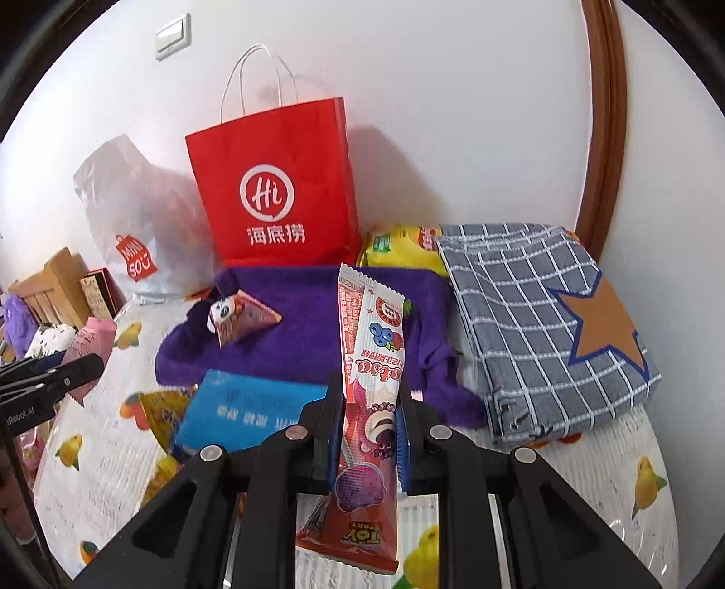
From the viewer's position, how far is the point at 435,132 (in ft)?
1.248

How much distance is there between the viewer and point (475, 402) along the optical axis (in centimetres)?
24.2

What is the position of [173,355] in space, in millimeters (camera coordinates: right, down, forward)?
(-243, 59, 282)

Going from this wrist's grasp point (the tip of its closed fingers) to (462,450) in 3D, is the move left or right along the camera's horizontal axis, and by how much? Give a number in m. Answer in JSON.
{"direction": "right", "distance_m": 0.025}

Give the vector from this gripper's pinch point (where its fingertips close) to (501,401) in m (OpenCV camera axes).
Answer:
(0.115, 0.045, 0.085)

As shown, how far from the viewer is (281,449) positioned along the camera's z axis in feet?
0.221

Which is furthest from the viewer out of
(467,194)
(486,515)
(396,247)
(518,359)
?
(467,194)

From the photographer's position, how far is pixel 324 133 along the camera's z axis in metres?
0.279

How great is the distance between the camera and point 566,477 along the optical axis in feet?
0.582

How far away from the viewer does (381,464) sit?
8.7 centimetres

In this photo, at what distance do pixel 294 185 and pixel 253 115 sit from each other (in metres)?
0.113

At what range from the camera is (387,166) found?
16.72 inches

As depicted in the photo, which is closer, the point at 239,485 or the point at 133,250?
the point at 239,485

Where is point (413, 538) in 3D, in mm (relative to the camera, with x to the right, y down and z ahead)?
(36, 184, 164)

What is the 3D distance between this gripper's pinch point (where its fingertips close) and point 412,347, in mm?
187

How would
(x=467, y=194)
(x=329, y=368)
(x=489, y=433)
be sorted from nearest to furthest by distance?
(x=489, y=433)
(x=329, y=368)
(x=467, y=194)

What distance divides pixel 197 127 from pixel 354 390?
546mm

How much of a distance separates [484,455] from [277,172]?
0.365m

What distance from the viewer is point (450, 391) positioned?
0.234 m

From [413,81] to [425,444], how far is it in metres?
0.473

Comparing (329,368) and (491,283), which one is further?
(491,283)

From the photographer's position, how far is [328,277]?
0.401 meters

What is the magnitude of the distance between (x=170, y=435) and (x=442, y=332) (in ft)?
1.027

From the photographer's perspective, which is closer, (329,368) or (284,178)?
(329,368)

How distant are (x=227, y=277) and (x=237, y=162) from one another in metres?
0.183

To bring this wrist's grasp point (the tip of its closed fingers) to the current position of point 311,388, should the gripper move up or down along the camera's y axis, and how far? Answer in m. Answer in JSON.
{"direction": "down", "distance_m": 0.029}

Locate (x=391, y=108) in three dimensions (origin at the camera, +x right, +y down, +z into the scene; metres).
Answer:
(0.036, -0.318, 0.360)
